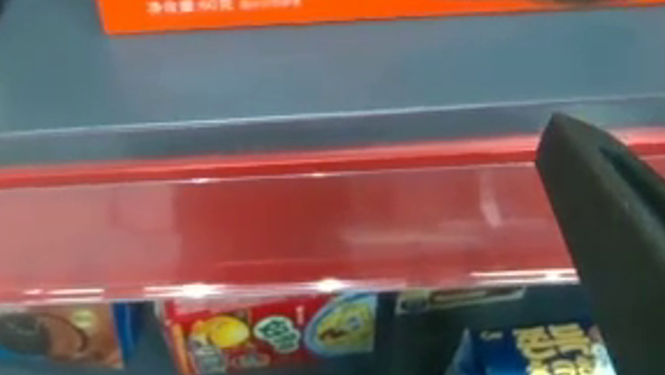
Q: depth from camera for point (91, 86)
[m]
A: Its depth is about 0.233 m.
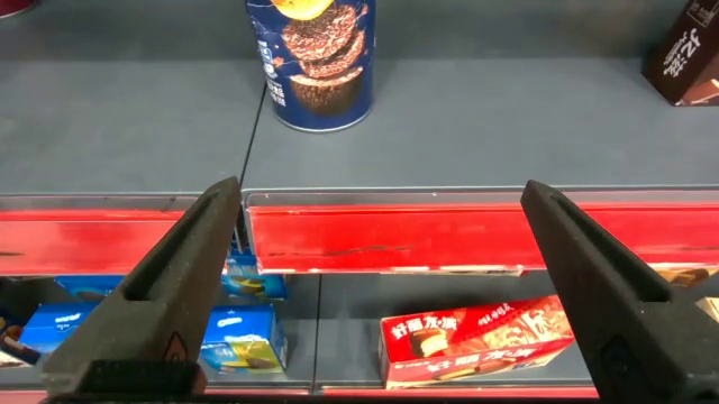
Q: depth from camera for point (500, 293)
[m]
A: Its depth is about 0.607 m.
